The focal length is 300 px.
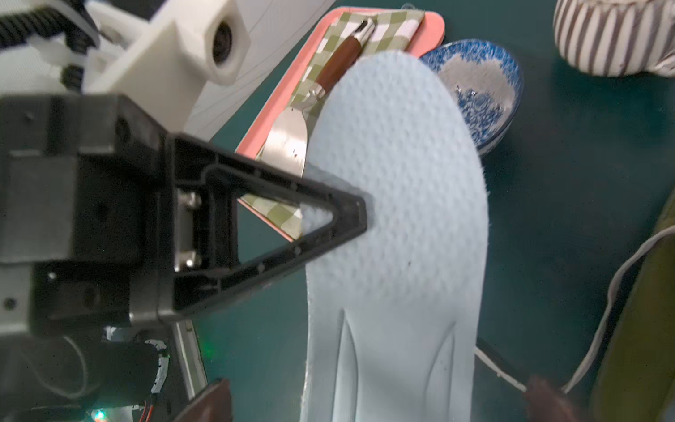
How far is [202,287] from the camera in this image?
4.43 inches

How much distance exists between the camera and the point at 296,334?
1.019 ft

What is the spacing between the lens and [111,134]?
0.308ft

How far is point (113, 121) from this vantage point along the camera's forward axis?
0.309 ft

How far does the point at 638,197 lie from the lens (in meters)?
0.208

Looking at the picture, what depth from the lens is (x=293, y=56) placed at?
1.799 ft

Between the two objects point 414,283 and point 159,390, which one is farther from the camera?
point 159,390

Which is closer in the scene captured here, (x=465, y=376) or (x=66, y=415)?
(x=465, y=376)

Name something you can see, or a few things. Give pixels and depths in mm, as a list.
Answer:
- insole [399, 241]: 126 mm

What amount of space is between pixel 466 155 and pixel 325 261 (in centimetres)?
7.4

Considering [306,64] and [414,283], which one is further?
[306,64]

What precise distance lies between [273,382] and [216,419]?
23.6 centimetres

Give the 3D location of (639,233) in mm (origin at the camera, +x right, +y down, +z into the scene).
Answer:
(224, 16, 199)

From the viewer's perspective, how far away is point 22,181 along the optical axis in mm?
92

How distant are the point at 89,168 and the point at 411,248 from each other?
0.110 meters

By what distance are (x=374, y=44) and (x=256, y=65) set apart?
0.774ft

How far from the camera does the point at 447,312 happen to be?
0.389 feet

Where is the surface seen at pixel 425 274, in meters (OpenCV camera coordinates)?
(0.038, 0.025, 0.123)
